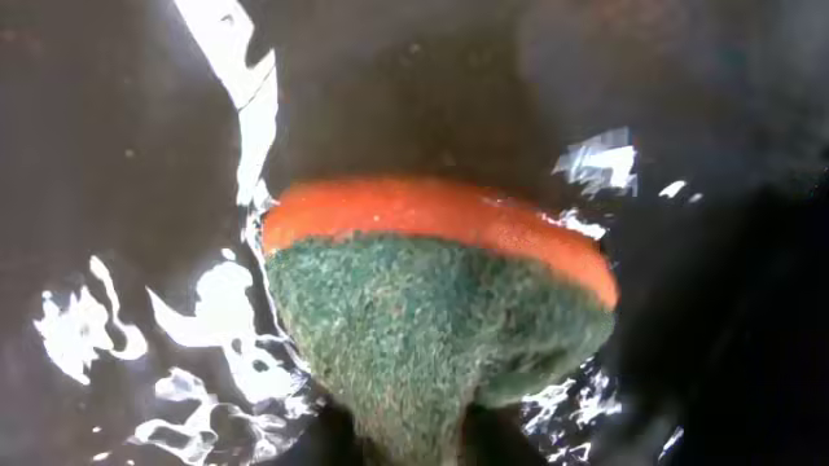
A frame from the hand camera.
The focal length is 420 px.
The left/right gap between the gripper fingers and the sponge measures 0.2 inches right.
